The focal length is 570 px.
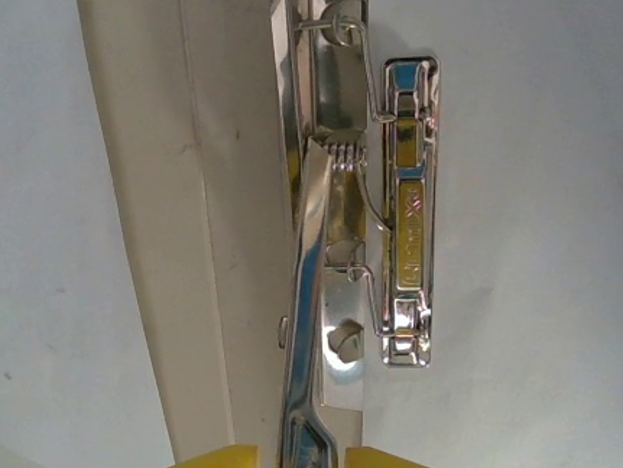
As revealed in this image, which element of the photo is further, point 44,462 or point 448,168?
point 44,462

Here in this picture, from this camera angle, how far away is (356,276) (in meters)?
0.133

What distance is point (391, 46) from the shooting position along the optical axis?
0.116 meters

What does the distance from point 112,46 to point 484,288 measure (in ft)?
0.322

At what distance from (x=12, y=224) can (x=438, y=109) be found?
0.343 feet

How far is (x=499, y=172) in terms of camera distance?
0.123m

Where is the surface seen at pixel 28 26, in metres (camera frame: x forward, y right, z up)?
(0.121, -0.060, 0.044)

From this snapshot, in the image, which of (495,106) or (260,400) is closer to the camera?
(495,106)

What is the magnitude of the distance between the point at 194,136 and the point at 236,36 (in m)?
0.023

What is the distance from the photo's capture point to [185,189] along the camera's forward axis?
0.131 metres

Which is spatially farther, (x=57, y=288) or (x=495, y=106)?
(x=57, y=288)

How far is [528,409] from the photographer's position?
0.470 ft

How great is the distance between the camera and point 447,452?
15.0 cm

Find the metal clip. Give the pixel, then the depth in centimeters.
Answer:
(402, 214), 12.6 centimeters

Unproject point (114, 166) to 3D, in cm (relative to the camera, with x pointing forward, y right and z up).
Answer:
(13.0, -4.5, 1.5)

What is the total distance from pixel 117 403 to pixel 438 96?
0.382ft

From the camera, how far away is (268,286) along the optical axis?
0.450ft

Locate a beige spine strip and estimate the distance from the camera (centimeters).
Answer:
(132, 184), 13.1 centimeters

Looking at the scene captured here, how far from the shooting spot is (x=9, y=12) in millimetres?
120
